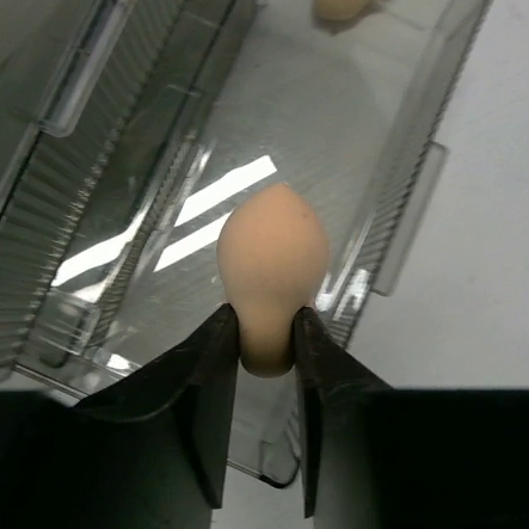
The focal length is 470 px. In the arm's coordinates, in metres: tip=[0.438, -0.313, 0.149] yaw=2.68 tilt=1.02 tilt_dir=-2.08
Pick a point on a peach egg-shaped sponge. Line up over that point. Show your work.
Peach egg-shaped sponge: pixel (271, 265)
Where the gripper would land: (266, 316)
Error right in the image ~ 0.000 m
Error up in the image ~ 0.013 m
Image right, in the arm's axes = (cos(yaw), sin(yaw)) = (cos(2.68), sin(2.68)) = (-0.895, 0.445)
Image up, in the arm's axes = (-sin(yaw), cos(yaw)) = (-0.445, -0.895)
Move = error right * image right + error up * image up = 0.000 * (-0.895, 0.445) + 0.013 * (-0.445, -0.895) = (-0.006, -0.012) m
New position = tip + move = (0.438, -0.313) + (-0.006, -0.012) = (0.432, -0.325) m
Length of the move = sqrt((-0.006)**2 + (-0.012)**2) = 0.013 m
Lined up before the move (within 0.02 m)? 0.013 < 0.02, so yes
